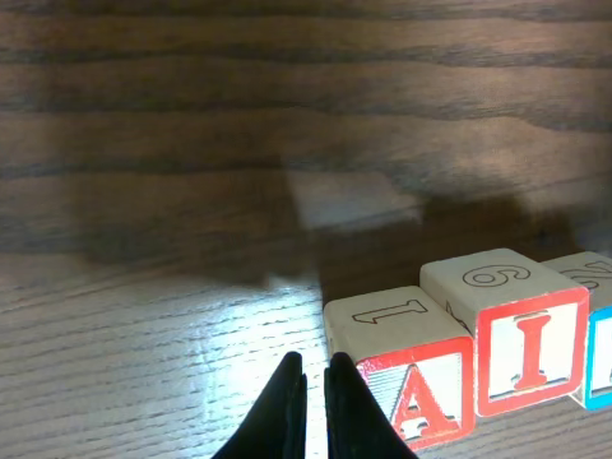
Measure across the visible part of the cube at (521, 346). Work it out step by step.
True size: about 4.2 cm
Edges: (492, 249), (538, 402)
Apparent size = sqrt((538 - 492)^2 + (402 - 249)^2) = 160 px
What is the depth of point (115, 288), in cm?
10.5
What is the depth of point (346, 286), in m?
0.118
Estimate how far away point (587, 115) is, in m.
0.120
